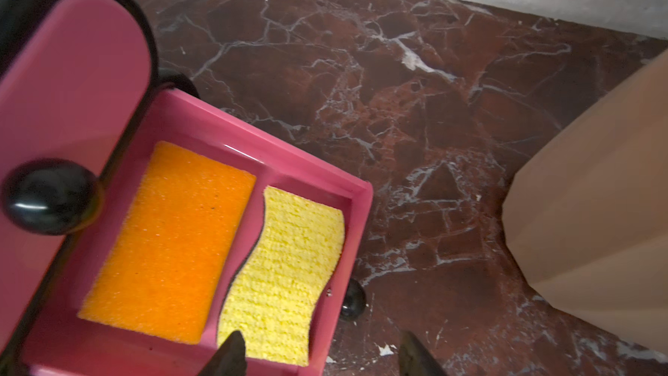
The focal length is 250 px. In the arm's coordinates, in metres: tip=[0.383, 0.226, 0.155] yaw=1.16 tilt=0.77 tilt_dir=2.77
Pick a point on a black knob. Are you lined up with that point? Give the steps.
Black knob: pixel (53, 195)
Going straight down, the gripper lands at: (325, 314)
Error right in the picture ≈ -0.107 m
Error up in the picture ≈ 0.050 m
Picture right, in the arm's axes = (cos(yaw), sin(yaw)) = (cos(1.16), sin(1.16)) = (0.399, 0.917)
Picture up, in the arm's axes = (-sin(yaw), cos(yaw)) = (-0.917, 0.399)
Move = error right · picture right + error up · picture up = -0.107 · (0.399, 0.917) + 0.050 · (-0.917, 0.399) = (-0.089, -0.078) m
New position = tip + move = (0.383, 0.226) + (-0.089, -0.078) = (0.294, 0.148) m
Distance to move = √((-0.089)² + (-0.078)²) = 0.118 m
Lined up (within 0.02 m)? 0.118 ≥ 0.02, so no
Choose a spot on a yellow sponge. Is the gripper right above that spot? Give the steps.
Yellow sponge: pixel (283, 276)
Going straight down, the gripper lands at: (325, 314)
Error right in the picture ≈ -0.030 m
Error up in the picture ≈ 0.025 m
Picture right, in the arm's axes = (cos(yaw), sin(yaw)) = (cos(1.16), sin(1.16)) = (0.399, 0.917)
Picture up, in the arm's axes = (-sin(yaw), cos(yaw)) = (-0.917, 0.399)
Move = error right · picture right + error up · picture up = -0.030 · (0.399, 0.917) + 0.025 · (-0.917, 0.399) = (-0.035, -0.018) m
New position = tip + move = (0.383, 0.226) + (-0.035, -0.018) = (0.348, 0.208) m
Distance to move = √((-0.035)² + (-0.018)²) = 0.039 m
Lined up (within 0.02 m)? 0.039 ≥ 0.02, so no
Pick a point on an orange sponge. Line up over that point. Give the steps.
Orange sponge: pixel (150, 295)
Going straight down, the gripper lands at: (325, 314)
Error right in the picture ≈ -0.114 m
Error up in the picture ≈ 0.012 m
Picture right, in the arm's axes = (cos(yaw), sin(yaw)) = (cos(1.16), sin(1.16)) = (0.399, 0.917)
Picture up, in the arm's axes = (-sin(yaw), cos(yaw)) = (-0.917, 0.399)
Move = error right · picture right + error up · picture up = -0.114 · (0.399, 0.917) + 0.012 · (-0.917, 0.399) = (-0.056, -0.100) m
New position = tip + move = (0.383, 0.226) + (-0.056, -0.100) = (0.327, 0.126) m
Distance to move = √((-0.056)² + (-0.100)²) = 0.115 m
Lined up already (within 0.02 m)? 0.115 ≥ 0.02, so no
